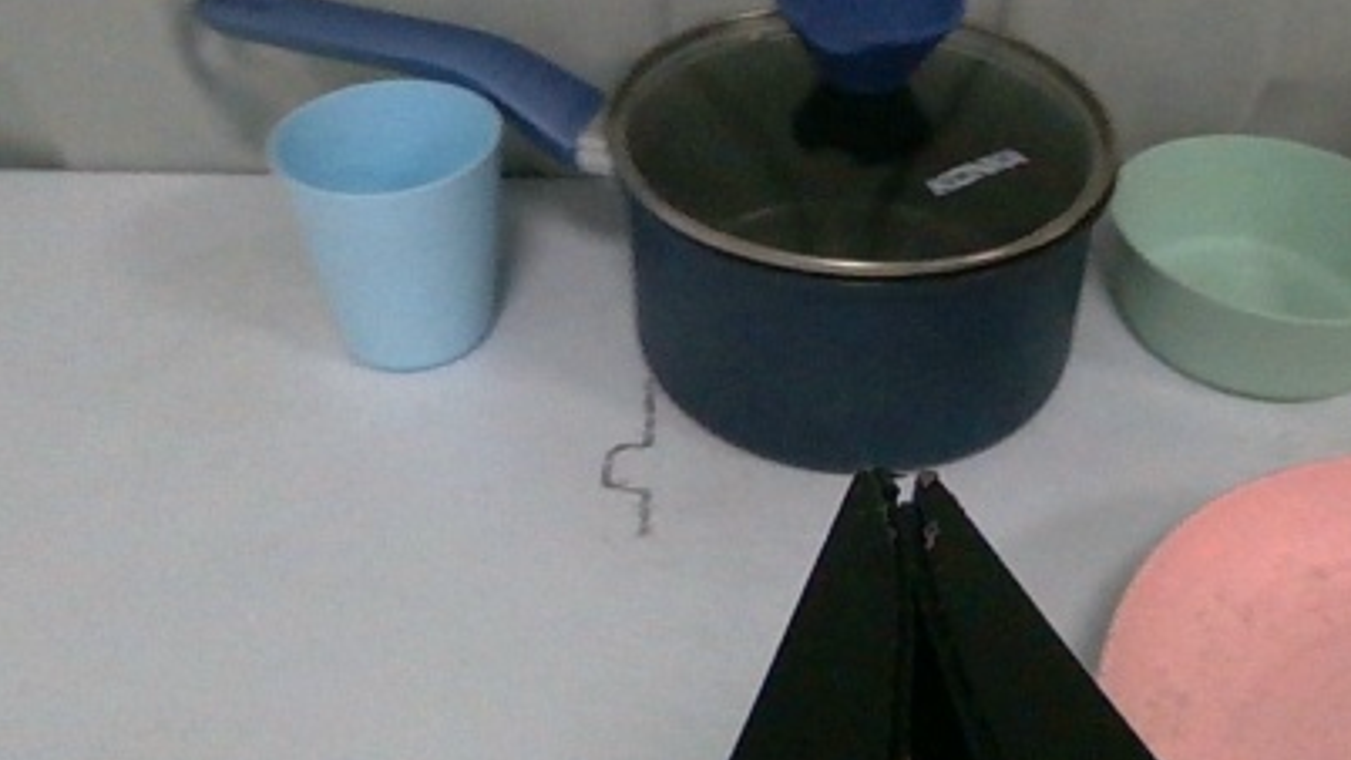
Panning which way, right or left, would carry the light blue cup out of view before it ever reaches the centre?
Right.
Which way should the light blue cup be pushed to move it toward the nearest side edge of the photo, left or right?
Left.
